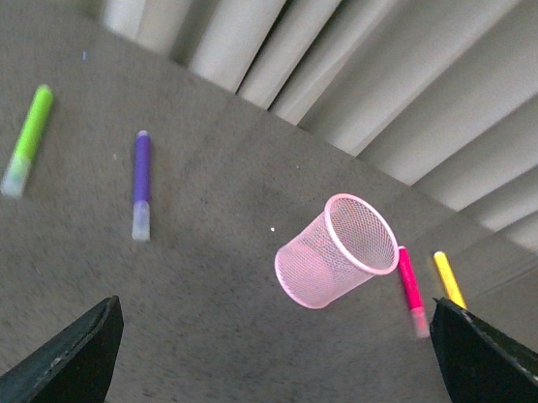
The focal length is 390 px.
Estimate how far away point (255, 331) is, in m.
0.366
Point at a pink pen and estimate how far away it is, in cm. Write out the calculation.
Pixel: (416, 306)
Endpoints: (400, 246), (424, 338)
Apparent span = sqrt((424 - 400)**2 + (338 - 246)**2) = 95 px
True span ~ 13.3 cm
Distance from the camera = focal length * true span / apparent span = 390 * 13.3 / 95 = 54.6 cm
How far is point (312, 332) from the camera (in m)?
0.399
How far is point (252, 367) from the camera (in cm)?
34.2
